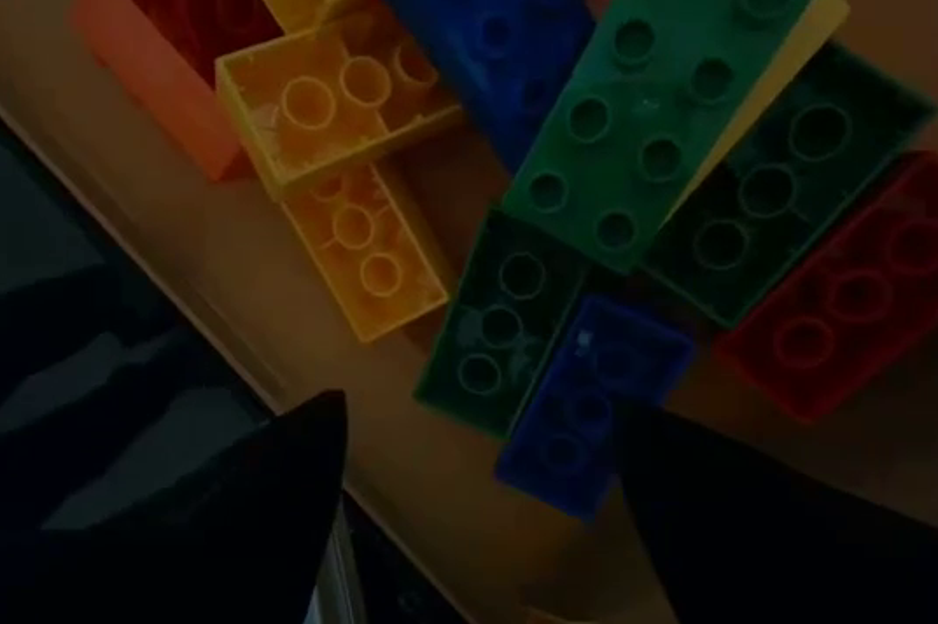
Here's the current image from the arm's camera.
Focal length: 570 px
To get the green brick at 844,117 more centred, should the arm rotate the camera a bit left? no
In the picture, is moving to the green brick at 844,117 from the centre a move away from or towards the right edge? towards
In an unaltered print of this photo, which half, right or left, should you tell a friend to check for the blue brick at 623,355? right
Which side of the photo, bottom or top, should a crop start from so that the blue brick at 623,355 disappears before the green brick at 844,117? bottom
